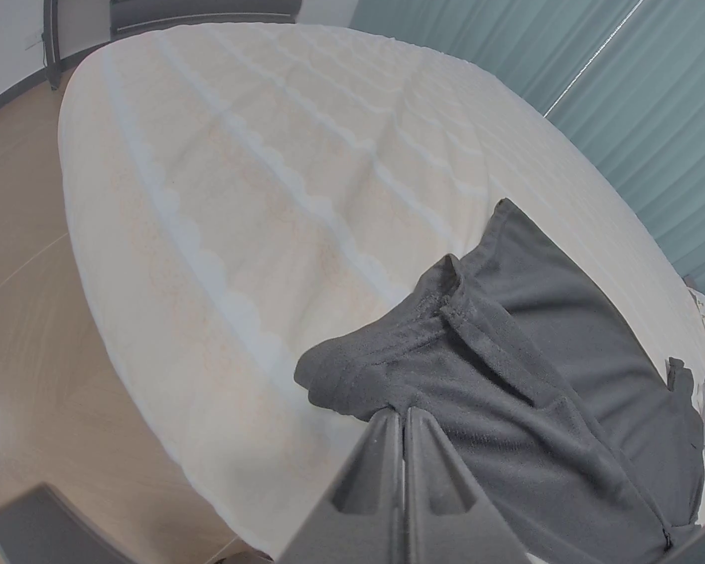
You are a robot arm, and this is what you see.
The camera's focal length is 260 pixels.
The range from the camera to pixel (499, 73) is 42.1 inches.
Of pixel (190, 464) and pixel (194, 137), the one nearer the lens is pixel (190, 464).
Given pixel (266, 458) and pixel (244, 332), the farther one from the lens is pixel (244, 332).
